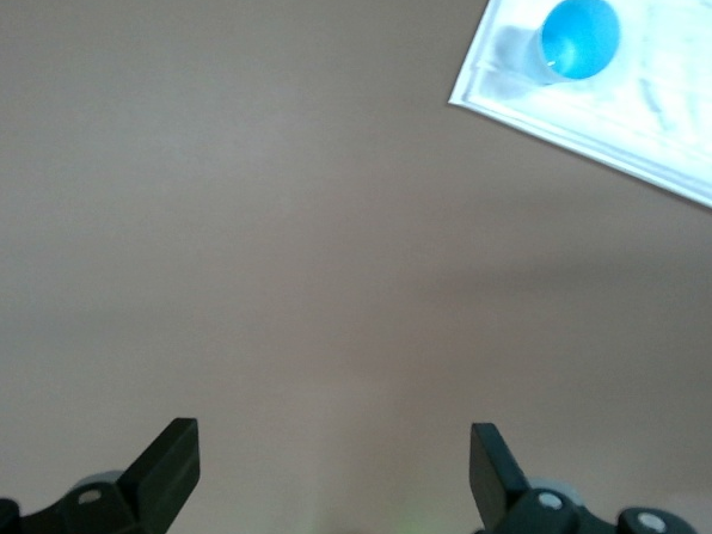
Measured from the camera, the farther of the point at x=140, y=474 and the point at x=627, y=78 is the point at x=627, y=78.
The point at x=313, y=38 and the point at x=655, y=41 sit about 13.4 in from each other.
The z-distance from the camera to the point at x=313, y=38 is 18.0 in.
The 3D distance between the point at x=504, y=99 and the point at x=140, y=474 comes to 18.8 in.
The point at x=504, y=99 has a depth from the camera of 18.9 in.
